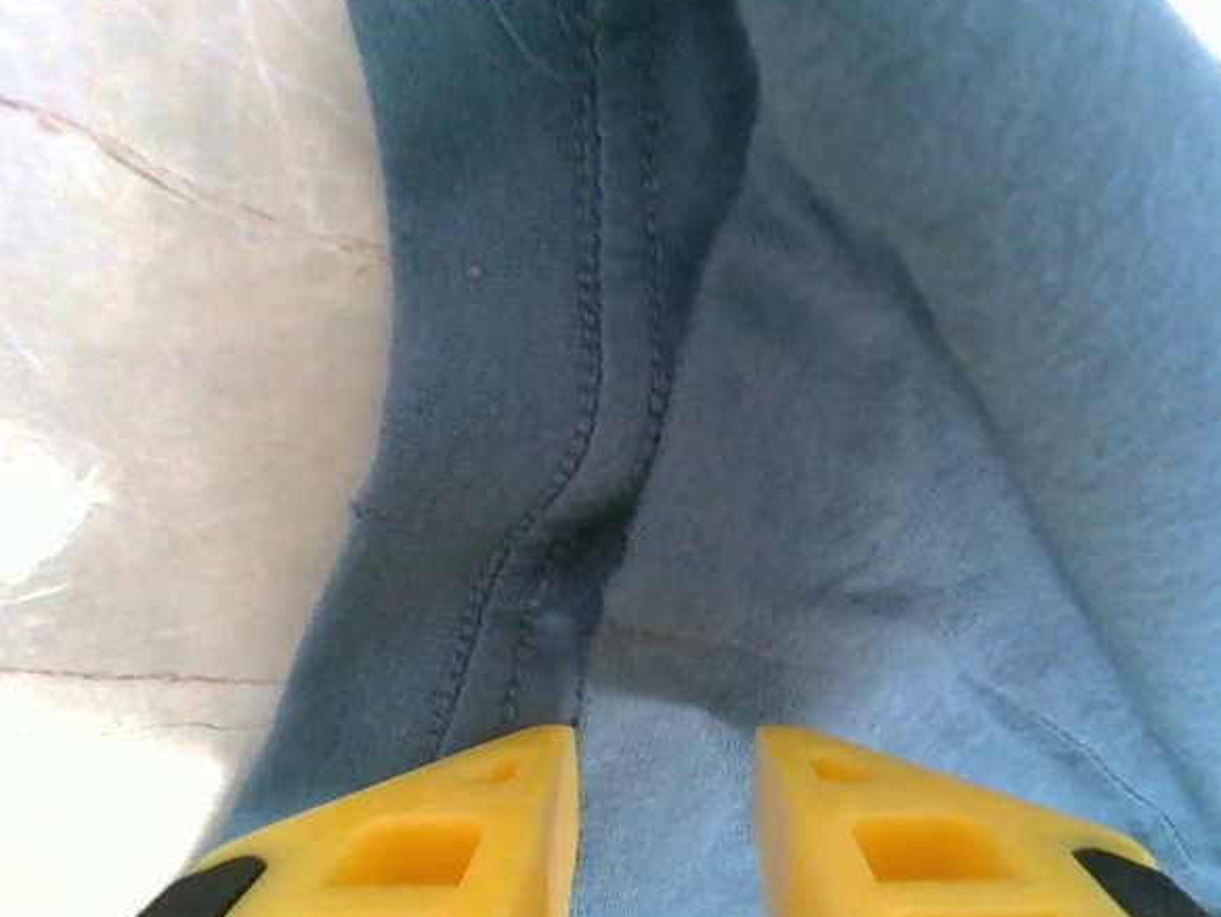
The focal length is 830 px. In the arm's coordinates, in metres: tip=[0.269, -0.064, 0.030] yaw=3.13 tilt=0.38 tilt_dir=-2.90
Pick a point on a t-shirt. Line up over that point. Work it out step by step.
T-shirt: at (945, 372)
Where the gripper would land: (637, 718)
Gap right in the image ≈ 0.041 m
Gap up in the image ≈ 0.039 m
Image right, in the arm's axes = (cos(yaw), sin(yaw)) = (cos(3.13), sin(3.13)) = (-1.000, 0.012)
Image up, in the arm's axes = (-sin(yaw), cos(yaw)) = (-0.012, -1.000)
Move = gap right · image right + gap up · image up = 0.041 · (-1.000, 0.012) + 0.039 · (-0.012, -1.000) = (-0.041, -0.039) m
New position = tip + move = (0.269, -0.064) + (-0.041, -0.039) = (0.228, -0.103) m
Distance to move = √((-0.041)² + (-0.039)²) = 0.057 m
Lined up to begin with (within 0.02 m)? 0.057 ≥ 0.02, so no
